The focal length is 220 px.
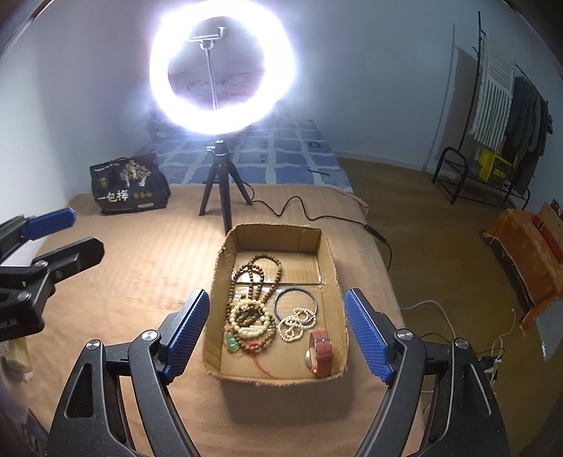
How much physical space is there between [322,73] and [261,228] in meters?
1.431

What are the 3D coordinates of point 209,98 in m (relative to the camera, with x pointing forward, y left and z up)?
(0.313, 0.118, 0.238)

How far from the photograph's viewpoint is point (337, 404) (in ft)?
0.712

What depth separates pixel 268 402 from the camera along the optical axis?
0.221m

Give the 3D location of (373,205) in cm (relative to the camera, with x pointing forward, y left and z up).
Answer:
(117.2, -56.1, 16.8)

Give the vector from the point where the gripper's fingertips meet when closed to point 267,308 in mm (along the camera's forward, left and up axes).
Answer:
(199, 16, -82)

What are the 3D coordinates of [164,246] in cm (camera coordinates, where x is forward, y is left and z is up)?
(42.2, 24.2, -2.8)

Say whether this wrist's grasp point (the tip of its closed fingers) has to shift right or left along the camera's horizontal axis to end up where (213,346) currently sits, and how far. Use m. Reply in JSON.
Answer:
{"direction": "left", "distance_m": 0.084}

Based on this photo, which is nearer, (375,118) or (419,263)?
(419,263)

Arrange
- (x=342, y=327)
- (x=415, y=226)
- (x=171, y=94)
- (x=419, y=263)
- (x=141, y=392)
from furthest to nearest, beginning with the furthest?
(x=415, y=226) > (x=419, y=263) > (x=171, y=94) > (x=342, y=327) > (x=141, y=392)

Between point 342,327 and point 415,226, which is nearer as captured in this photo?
point 342,327

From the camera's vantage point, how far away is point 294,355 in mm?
269

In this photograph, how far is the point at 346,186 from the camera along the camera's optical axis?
650 millimetres

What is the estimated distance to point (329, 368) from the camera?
21.6 cm

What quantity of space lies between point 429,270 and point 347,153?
1180 mm

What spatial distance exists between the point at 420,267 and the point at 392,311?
2.171 feet

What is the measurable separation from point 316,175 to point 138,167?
0.544 meters

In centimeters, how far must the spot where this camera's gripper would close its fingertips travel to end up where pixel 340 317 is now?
18.0

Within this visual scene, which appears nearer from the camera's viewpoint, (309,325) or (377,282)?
(309,325)

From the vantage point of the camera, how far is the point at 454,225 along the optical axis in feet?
3.460

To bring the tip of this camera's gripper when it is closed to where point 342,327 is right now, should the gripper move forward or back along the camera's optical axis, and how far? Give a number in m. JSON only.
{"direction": "forward", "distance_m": 0.124}

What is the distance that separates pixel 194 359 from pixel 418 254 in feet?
3.341

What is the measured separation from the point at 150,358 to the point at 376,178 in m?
1.648

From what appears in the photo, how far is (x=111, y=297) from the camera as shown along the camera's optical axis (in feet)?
1.030

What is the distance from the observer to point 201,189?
58.4 centimetres

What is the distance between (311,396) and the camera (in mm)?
228

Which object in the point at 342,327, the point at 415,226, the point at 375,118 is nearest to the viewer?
the point at 342,327
